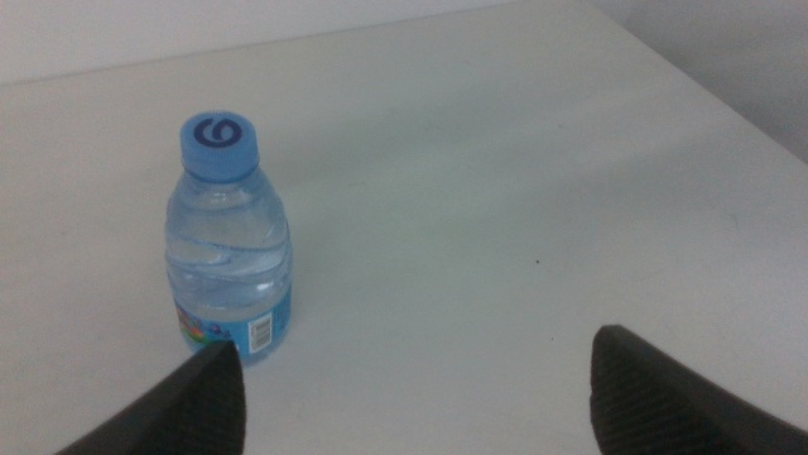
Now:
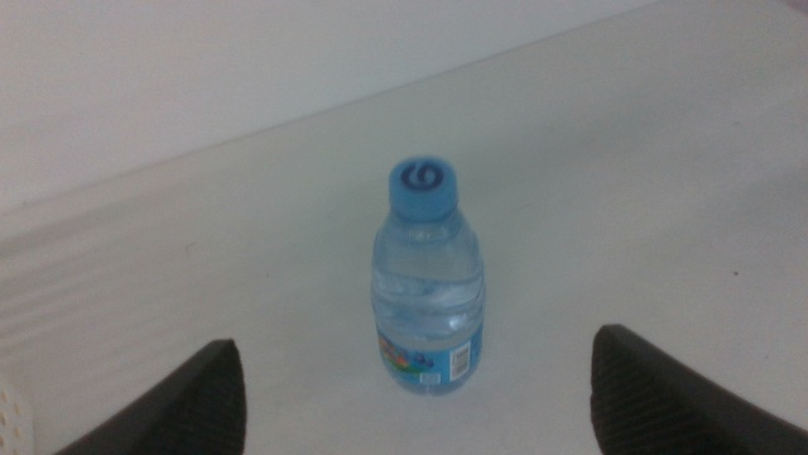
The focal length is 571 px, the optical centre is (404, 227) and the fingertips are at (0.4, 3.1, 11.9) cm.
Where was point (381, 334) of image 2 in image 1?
[177, 304]
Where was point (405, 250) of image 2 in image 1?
[200, 212]
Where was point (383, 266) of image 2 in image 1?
[176, 229]
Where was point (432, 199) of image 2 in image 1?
[229, 157]
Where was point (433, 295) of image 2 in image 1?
[231, 262]
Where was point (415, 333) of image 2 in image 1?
[211, 302]
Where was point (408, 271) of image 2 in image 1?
[204, 235]
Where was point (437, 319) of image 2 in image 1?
[235, 288]
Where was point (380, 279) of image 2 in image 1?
[173, 244]
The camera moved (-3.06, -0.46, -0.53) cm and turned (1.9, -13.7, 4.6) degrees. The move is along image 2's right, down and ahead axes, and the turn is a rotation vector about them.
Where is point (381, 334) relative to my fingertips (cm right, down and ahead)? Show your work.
Match in image 1: (177, 304)
Lens distortion: small
Without the rotation = (177, 304) rotated by (-1.9, 13.7, -4.6) degrees = (330, 330)
Disparity in x = 330 - 381 = -51 px
Pixels from centre = 330 - 404 = -74 px
Depth = (focal length * move right - pixels from centre * move ahead) / disparity = (571 * (-3.06) - (-74) * (-0.53)) / (-51) = (-1747.26 - 39.22) / (-51) = -1786.48 / (-51) = 35.0 cm
Right of the camera = (x - centre x) * depth / focal length = (381 - 404) * 35.0 / 571 = -1.4 cm
Down from the camera = (y - centre y) * depth / focal length = (334 - 227) * 35.0 / 571 = 6.6 cm
From the fingertips = (right, down, depth) - fingertips = (-1.4, 6.6, 35.0) - (0.4, 3.1, 11.9) = (-1.8, 3.5, 23.1) cm
Would the fingertips close on that exact spot? no
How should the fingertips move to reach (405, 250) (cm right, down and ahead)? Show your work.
Match in image 1: (200, 212)
Lens distortion: small
Without the rotation = (200, 212) rotated by (-1.9, 13.7, -4.6) degrees = (344, 242)
Disparity in x = 344 - 405 = -61 px
Pixels from centre = 344 - 404 = -60 px
Depth = (focal length * move right - pixels from centre * move ahead) / disparity = (571 * (-3.06) - (-60) * (-0.53)) / (-61) = (-1747.26 - 31.8) / (-61) = -1779.06 / (-61) = 29.2 cm
Right of the camera = (x - centre x) * depth / focal length = (405 - 404) * 29.2 / 571 = 0.1 cm
Down from the camera = (y - centre y) * depth / focal length = (250 - 227) * 29.2 / 571 = 1.2 cm
From the fingertips = (right, down, depth) - fingertips = (0.1, 1.2, 29.2) - (0.4, 3.1, 11.9) = (-0.3, -1.9, 17.3) cm
Would the fingertips close on that exact spot? no
